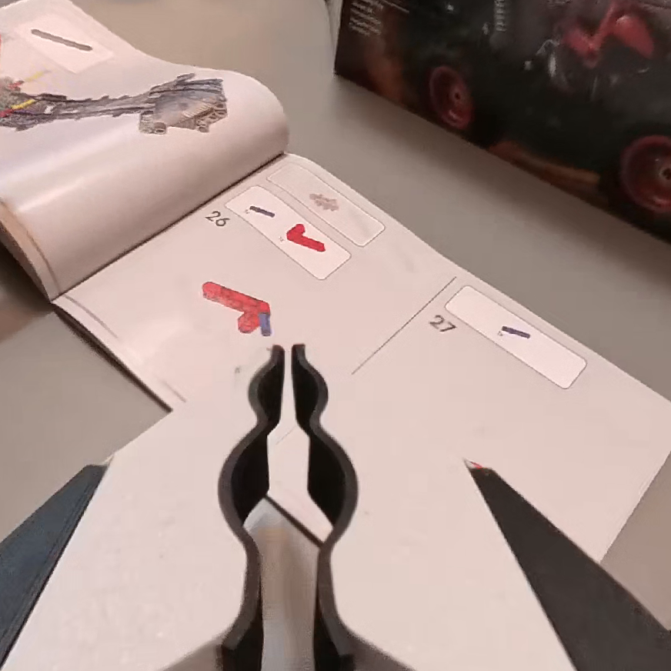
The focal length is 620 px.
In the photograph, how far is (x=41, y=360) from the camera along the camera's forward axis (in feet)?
0.680

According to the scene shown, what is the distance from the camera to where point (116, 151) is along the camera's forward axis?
0.237 m

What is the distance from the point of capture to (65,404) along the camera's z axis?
198 mm

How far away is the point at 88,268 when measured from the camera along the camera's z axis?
22.7 cm

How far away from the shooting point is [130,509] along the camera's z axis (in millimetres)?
82
